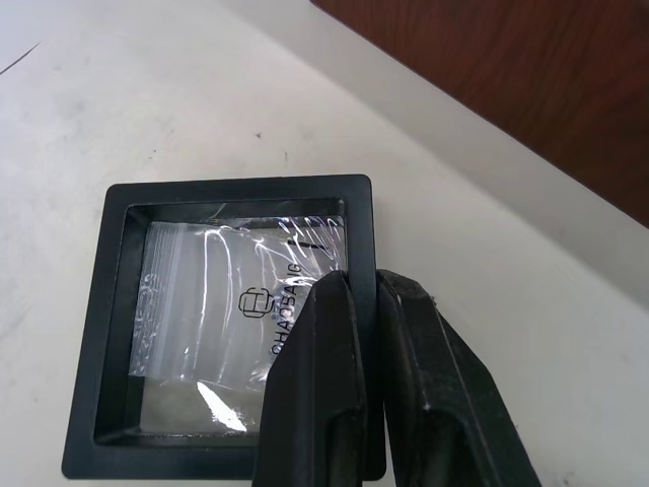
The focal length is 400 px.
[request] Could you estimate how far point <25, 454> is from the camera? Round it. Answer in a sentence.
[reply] The z-distance from the camera to point <25, 454> is 10 centimeters.
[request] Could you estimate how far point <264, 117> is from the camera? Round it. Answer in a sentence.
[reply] The z-distance from the camera to point <264, 117> is 13 centimeters.
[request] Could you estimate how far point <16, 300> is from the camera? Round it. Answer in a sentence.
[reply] The z-distance from the camera to point <16, 300> is 12 centimeters.
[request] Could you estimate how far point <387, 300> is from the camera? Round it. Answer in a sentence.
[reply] The z-distance from the camera to point <387, 300> is 8 centimeters.
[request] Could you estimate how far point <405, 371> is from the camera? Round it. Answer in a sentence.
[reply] The z-distance from the camera to point <405, 371> is 6 centimeters.
